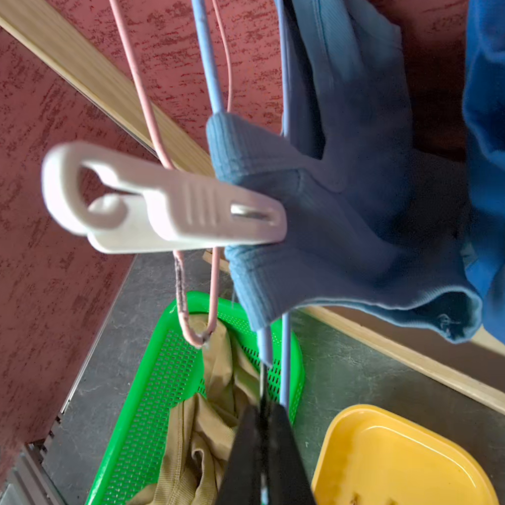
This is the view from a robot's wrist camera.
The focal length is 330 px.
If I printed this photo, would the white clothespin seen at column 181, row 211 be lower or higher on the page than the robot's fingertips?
higher
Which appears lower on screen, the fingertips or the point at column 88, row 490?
the point at column 88, row 490
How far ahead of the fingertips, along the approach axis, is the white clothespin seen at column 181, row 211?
0.4 in
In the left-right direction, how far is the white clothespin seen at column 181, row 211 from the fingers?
left: 0.8 in
